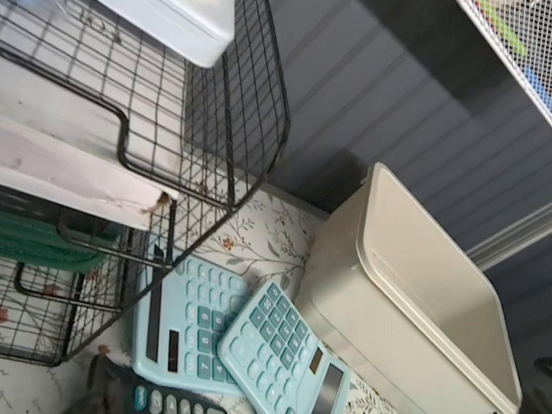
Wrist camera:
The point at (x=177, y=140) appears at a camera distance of 255 mm.
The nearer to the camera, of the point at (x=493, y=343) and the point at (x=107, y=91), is the point at (x=107, y=91).
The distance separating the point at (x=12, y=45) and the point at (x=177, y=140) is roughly 92 mm.
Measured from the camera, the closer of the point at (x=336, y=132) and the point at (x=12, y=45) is the point at (x=12, y=45).
